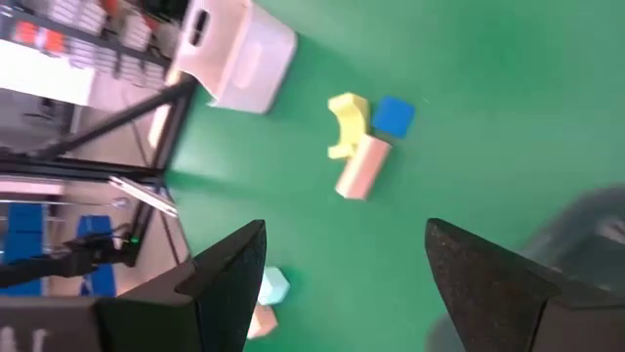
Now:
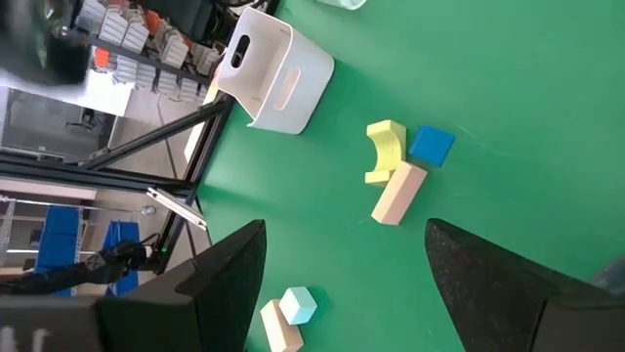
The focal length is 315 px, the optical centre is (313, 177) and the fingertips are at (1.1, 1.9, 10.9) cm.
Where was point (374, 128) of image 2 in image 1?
[336, 102]
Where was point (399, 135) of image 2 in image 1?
[362, 109]
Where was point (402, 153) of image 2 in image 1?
[365, 126]
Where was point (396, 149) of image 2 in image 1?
[359, 122]
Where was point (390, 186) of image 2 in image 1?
[354, 160]
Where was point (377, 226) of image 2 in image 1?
[342, 201]
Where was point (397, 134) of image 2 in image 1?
[360, 108]
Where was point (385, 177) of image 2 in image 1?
[348, 151]
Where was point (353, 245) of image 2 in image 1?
[320, 222]
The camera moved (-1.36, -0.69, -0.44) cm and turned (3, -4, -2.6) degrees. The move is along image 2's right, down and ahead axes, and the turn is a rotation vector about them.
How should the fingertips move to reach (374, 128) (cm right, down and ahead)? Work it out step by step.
Same point in image 1: (336, 102)
Lens distortion: small
Without the rotation = (336, 102) rotated by (-3, 4, 2.6) degrees = (361, 120)
Shift in x = 361 - 374 = -13 px
Pixels from centre = 361 - 313 = 48 px
Depth = (focal length × move right - pixels from centre × move ahead) / shift = (315 × (-1.36) - 48 × (-0.44)) / (-13) = (-428.4 - (-21.12)) / (-13) = -407.28 / (-13) = 31.3 cm
Right of the camera = (x - centre x) × depth / focal length = (374 - 313) × 31.3 / 315 = 6.1 cm
Down from the camera = (y - centre y) × depth / focal length = (128 - 177) × 31.3 / 315 = -4.9 cm
From the fingertips = (right, down, depth) - fingertips = (6.1, -4.9, 31.3) - (1.1, 1.9, 10.9) = (5.0, -6.8, 20.4) cm
If I closed now, would that point be between the fingertips? no
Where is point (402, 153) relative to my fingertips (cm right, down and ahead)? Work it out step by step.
Same point in image 1: (365, 126)
Lens distortion: small
Without the rotation = (365, 126) rotated by (-3, 4, 2.6) degrees = (389, 145)
Shift in x = 389 - 402 = -13 px
Pixels from centre = 389 - 313 = 76 px
Depth = (focal length × move right - pixels from centre × move ahead) / shift = (315 × (-1.36) - 76 × (-0.44)) / (-13) = (-428.4 - (-33.44)) / (-13) = -394.96 / (-13) = 30.4 cm
Right of the camera = (x - centre x) × depth / focal length = (402 - 313) × 30.4 / 315 = 8.6 cm
Down from the camera = (y - centre y) × depth / focal length = (153 - 177) × 30.4 / 315 = -2.3 cm
From the fingertips = (right, down, depth) - fingertips = (8.6, -2.3, 30.4) - (1.1, 1.9, 10.9) = (7.5, -4.2, 19.5) cm
If I closed now, would that point be between the fingertips? no
